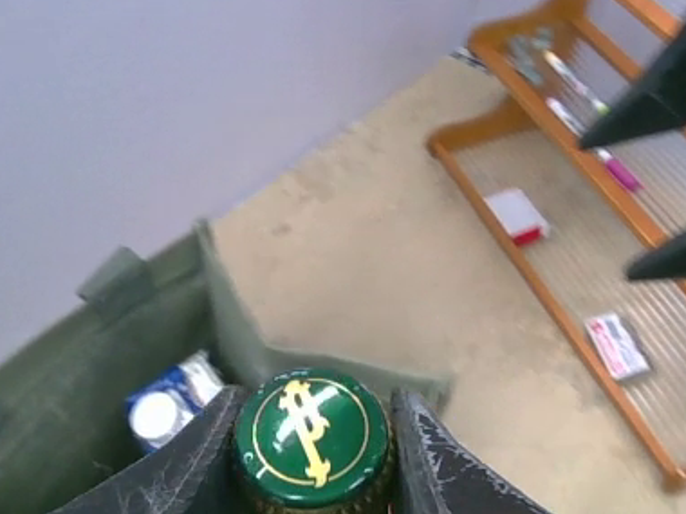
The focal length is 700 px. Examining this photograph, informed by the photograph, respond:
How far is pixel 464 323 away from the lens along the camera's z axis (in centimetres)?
73.8

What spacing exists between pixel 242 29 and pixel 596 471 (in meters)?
0.556

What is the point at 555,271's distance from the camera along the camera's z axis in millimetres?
775

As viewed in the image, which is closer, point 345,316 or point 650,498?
point 650,498

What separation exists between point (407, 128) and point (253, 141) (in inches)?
8.67

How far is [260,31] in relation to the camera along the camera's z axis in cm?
75.4

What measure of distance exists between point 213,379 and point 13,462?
12.2 centimetres

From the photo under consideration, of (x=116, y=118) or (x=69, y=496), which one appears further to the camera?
(x=116, y=118)

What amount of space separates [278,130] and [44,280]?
0.318m

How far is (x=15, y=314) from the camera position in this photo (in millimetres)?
699

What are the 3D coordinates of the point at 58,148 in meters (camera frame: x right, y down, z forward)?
(-0.257, -0.098, 0.644)

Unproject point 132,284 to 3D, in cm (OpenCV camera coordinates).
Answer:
(-12.6, 1.6, 42.3)

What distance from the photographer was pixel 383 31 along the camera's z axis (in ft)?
2.965

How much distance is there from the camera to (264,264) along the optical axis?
797 mm

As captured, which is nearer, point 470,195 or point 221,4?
point 221,4

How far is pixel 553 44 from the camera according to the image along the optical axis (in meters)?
0.788

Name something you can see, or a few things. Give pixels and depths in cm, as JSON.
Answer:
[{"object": "gold emblem", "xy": [311, 435], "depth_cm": 11.2}]

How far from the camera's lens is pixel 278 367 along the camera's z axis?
15.48 inches
